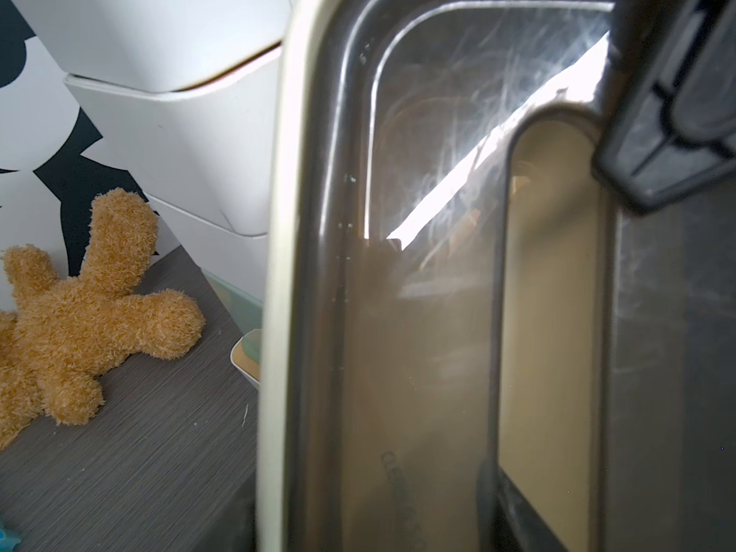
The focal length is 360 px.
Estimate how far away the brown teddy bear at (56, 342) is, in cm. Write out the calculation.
True size ~ 21.0 cm
Opposite edges: (4, 254), (96, 410)
Size in the image = sqrt((96 - 4)**2 + (410 - 254)**2) = 181 px
Depth = focal length * true size / size in the image = 360 * 21.0 / 181 = 41.8 cm
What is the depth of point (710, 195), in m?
0.084
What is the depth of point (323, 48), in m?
0.070
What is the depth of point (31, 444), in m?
0.409
